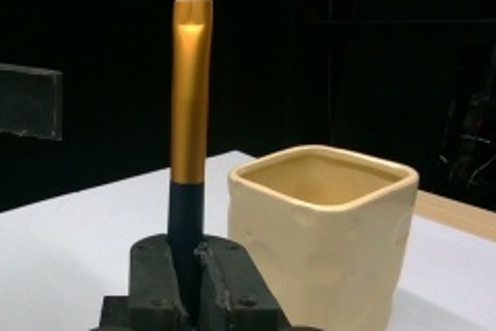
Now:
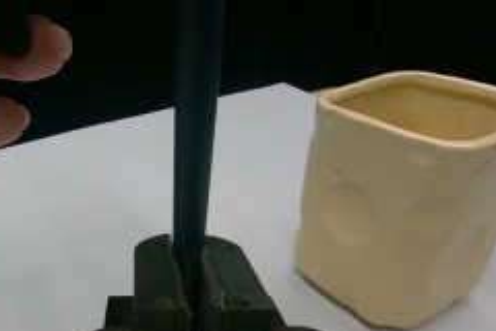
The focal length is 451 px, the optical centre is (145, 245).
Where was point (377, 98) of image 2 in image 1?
[284, 168]
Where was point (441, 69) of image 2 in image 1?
[393, 129]
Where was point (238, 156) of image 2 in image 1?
hidden
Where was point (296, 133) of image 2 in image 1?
hidden
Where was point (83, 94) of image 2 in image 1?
[58, 165]
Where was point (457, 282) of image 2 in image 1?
[364, 324]
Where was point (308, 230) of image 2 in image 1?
hidden
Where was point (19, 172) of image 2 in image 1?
out of view
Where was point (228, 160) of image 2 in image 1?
hidden
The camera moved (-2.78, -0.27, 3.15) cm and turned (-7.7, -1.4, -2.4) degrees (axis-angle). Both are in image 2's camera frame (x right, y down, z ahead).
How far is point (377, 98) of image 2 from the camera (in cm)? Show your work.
Match in image 1: (284, 168)
Lens distortion: small
With the camera's turn undone = (284, 168) rotated by (7.7, 1.4, 2.4) degrees = (305, 109)
Disparity in x = 305 - 377 = -72 px
Pixels from centre = 305 - 145 = 160 px
Depth = (focal length * move right - pixels from centre * move ahead) / disparity = (451 * (-2.78) - 160 * 3.15) / (-72) = (-1253.78 - 504) / (-72) = -1757.78 / (-72) = 24.4 cm
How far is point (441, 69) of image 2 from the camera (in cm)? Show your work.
Match in image 1: (393, 129)
Lens distortion: small
With the camera's turn undone = (393, 129) rotated by (7.7, 1.4, 2.4) degrees = (425, 71)
Disparity in x = 425 - 441 = -16 px
Pixels from centre = 425 - 145 = 280 px
Depth = (focal length * move right - pixels from centre * move ahead) / disparity = (451 * (-2.78) - 280 * 3.15) / (-16) = (-1253.78 - 882) / (-16) = -2135.78 / (-16) = 133.5 cm
